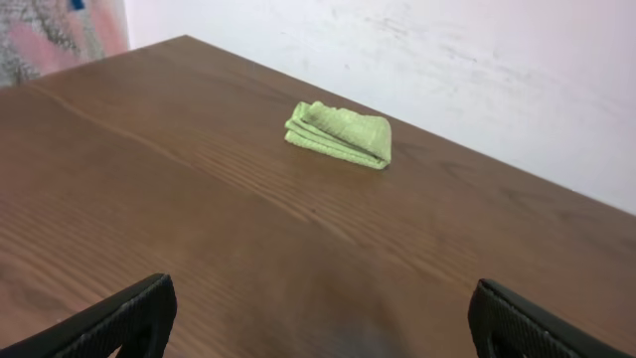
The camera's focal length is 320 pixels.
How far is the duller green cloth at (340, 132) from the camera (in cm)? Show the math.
Actual size ≈ 15.7 cm
Edges: (291, 119), (389, 146)
Apparent size = √((389 − 291)² + (146 − 119)²) = 102 px
Distance = focal length × actual size ÷ apparent size = 320 × 15.7 ÷ 102 = 49.3 cm
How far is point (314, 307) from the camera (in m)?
0.305
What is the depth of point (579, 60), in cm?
51.7
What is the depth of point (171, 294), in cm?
9.5
